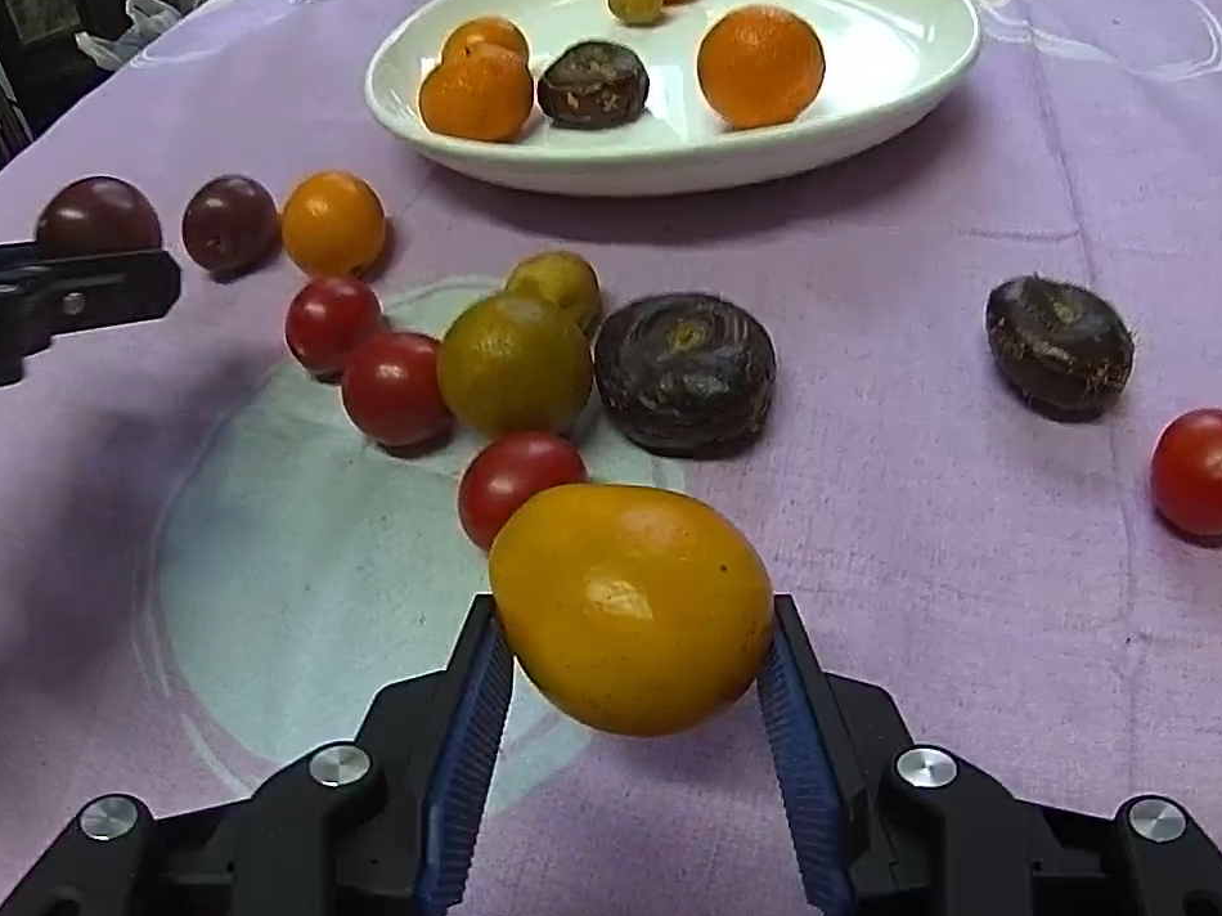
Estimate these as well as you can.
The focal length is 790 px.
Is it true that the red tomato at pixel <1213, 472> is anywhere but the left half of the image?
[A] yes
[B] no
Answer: [A] yes
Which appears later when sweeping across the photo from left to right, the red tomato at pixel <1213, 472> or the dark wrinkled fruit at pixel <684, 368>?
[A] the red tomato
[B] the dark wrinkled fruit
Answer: [A] the red tomato
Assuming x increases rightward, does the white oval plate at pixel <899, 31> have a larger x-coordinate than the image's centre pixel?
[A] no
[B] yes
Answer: [B] yes
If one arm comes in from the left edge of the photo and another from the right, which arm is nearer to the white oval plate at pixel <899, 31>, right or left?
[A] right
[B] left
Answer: [A] right
